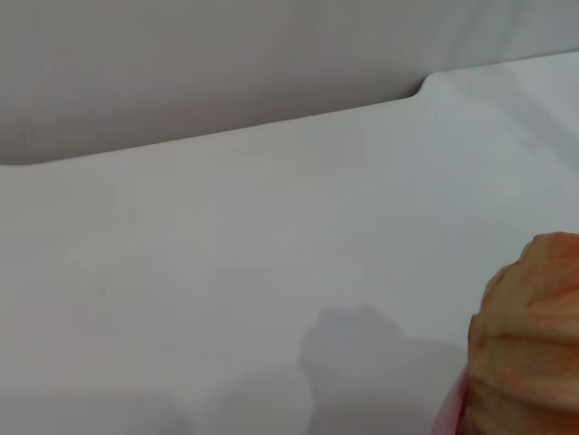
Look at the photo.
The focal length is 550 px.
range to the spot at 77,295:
9.7in.
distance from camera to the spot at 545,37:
22.5in.
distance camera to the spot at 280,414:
9.3in.
